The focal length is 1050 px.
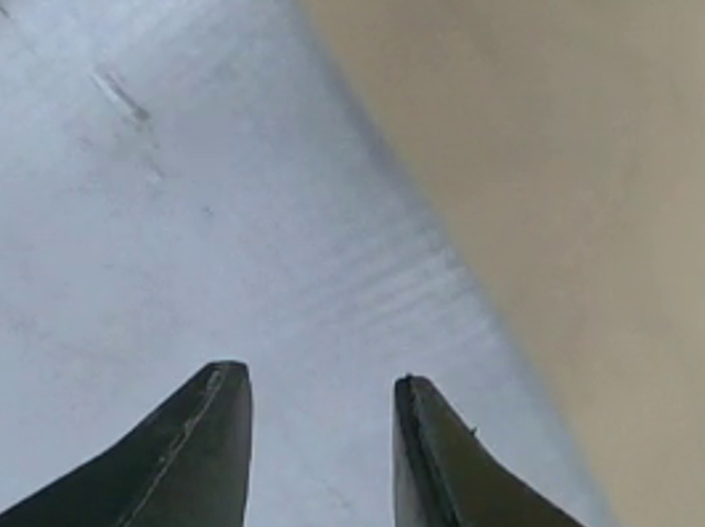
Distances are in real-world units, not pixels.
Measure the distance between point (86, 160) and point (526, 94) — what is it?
0.08 meters

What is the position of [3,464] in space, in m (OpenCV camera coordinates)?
(-0.074, 0.043, 0.220)

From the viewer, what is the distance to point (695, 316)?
0.630ft

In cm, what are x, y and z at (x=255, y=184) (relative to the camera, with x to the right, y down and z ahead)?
(-1.7, -1.4, 18.9)

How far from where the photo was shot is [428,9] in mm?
173

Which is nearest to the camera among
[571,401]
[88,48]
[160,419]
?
[160,419]

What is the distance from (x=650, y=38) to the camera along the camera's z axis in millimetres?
172

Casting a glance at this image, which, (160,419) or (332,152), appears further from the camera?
(332,152)

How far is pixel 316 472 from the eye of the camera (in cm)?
21.4

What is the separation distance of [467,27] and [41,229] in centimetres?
8.7

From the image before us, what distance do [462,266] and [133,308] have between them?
2.51 inches

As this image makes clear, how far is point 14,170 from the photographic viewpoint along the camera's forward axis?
192mm

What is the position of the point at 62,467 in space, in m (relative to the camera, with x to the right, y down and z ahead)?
(-0.061, 0.043, 0.219)

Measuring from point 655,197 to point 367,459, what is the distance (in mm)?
77

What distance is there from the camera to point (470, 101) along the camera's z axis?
0.18m

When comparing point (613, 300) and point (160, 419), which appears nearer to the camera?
point (160, 419)

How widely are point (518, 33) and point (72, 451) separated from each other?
123 millimetres

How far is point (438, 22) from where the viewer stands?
0.570 feet

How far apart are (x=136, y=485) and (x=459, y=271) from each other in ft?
0.34

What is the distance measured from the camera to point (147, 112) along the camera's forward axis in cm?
18.5

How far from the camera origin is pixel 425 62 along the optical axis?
177 millimetres

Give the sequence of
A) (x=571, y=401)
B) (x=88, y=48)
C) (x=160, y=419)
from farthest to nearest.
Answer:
(x=571, y=401)
(x=88, y=48)
(x=160, y=419)

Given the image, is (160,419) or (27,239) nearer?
(160,419)
